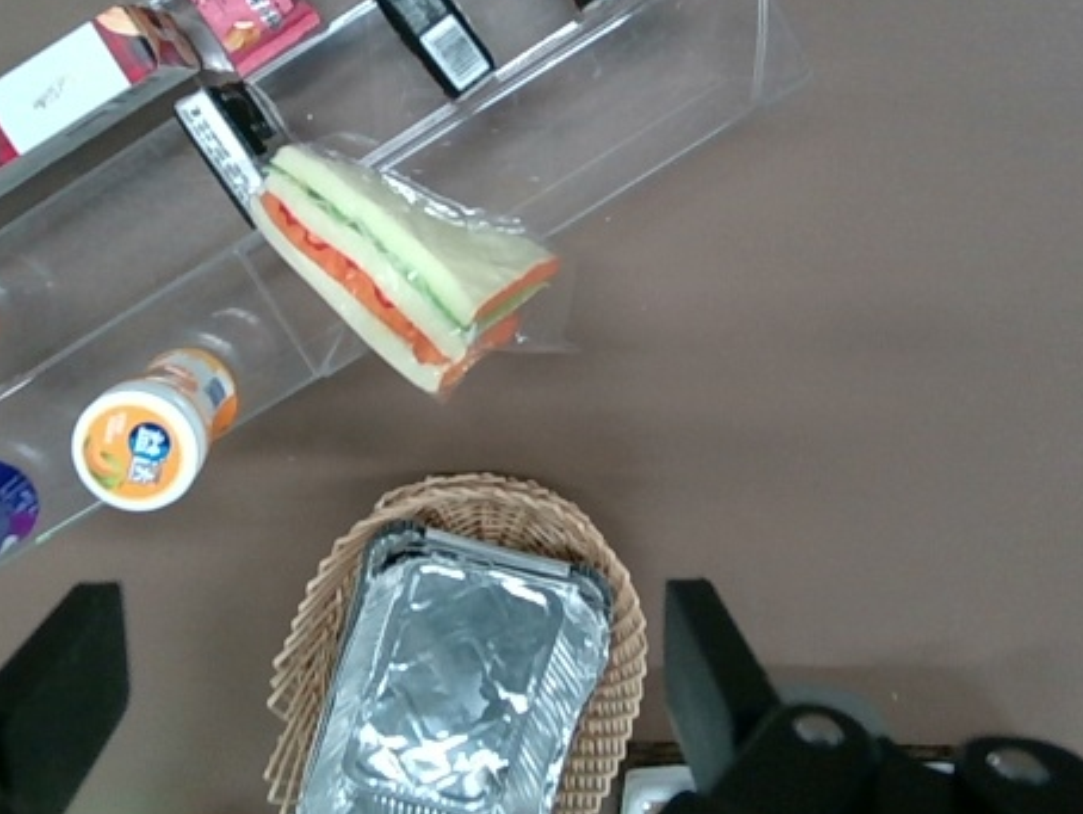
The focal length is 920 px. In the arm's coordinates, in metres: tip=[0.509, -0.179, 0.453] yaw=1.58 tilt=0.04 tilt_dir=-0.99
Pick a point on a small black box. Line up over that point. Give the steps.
Small black box: at (230, 151)
Spot straight below the gripper: (458, 328)
Offset right in the image: about -0.118 m
Offset up in the image: about 0.069 m
Image right, in the arm's axes = (cos(yaw), sin(yaw)) = (cos(1.58), sin(1.58)) = (-0.009, 1.000)
Image up, in the arm's axes = (-sin(yaw), cos(yaw)) = (-1.000, -0.009)
Move = offset right * image right + offset up * image up = -0.118 * (-0.009, 1.000) + 0.069 * (-1.000, -0.009) = (-0.068, -0.119) m
Goal = tip + move = (0.509, -0.179) + (-0.068, -0.119) = (0.441, -0.298) m
Distance to move = sqrt((-0.068)^2 + (-0.119)^2) = 0.137 m
Already lined up (within 0.02 m)? 0.137 >= 0.02, so no
